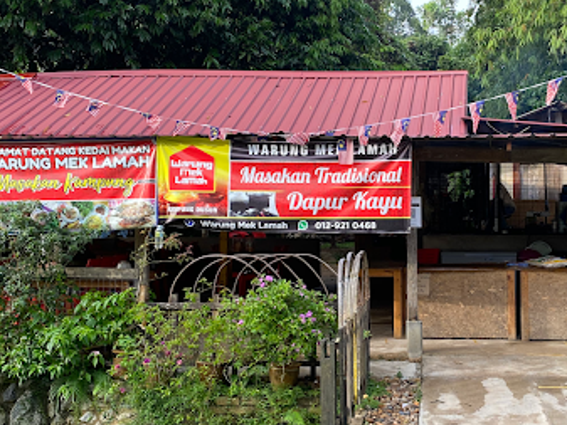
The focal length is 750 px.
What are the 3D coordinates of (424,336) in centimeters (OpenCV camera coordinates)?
(196, 173, 1031)

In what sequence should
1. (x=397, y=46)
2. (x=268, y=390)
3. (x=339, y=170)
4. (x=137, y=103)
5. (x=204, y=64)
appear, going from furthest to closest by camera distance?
(x=397, y=46) > (x=204, y=64) > (x=137, y=103) > (x=339, y=170) > (x=268, y=390)

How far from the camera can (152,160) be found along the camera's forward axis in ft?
29.7

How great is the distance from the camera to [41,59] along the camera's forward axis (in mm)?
16128

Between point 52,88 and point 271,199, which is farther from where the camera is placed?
point 52,88

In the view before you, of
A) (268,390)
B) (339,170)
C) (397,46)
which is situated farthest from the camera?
(397,46)

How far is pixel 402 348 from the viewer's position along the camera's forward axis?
9.41 m

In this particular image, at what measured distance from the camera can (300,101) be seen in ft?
34.7

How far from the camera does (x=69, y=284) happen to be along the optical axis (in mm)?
8857

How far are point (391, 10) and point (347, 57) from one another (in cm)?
2955

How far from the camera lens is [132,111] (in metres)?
9.88

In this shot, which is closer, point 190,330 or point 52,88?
point 190,330

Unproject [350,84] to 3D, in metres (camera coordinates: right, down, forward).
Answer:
(1.01, -1.91, 11.17)

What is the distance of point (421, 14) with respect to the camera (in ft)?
150

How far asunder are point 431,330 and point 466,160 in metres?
2.58

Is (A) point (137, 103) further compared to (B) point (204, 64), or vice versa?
(B) point (204, 64)

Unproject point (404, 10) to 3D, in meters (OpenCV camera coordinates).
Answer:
(7.62, -12.75, 46.77)

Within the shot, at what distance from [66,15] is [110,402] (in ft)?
31.2

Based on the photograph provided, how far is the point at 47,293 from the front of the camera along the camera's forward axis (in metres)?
8.58

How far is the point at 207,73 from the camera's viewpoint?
12066mm

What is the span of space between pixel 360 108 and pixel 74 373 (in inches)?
188

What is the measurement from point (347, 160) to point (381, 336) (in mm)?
2844

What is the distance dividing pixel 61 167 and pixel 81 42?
282 inches
